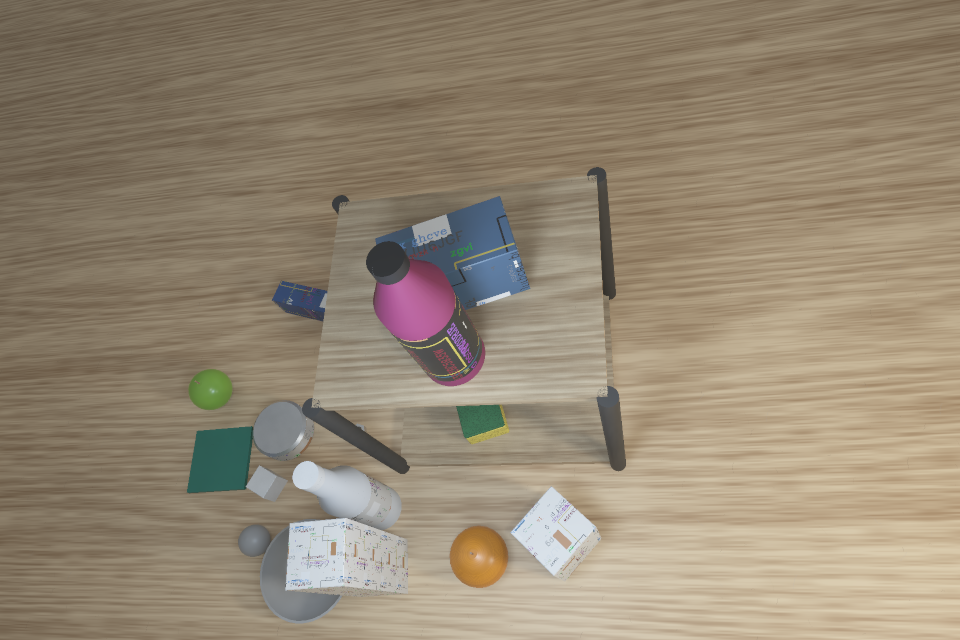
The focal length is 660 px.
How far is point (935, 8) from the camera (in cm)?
105.0
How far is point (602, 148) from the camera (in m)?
1.081
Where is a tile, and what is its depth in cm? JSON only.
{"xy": [221, 460], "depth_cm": 99.4}
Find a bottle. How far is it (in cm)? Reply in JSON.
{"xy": [350, 494], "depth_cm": 77.0}
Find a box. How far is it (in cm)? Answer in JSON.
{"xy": [345, 559], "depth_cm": 69.0}
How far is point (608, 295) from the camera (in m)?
0.956
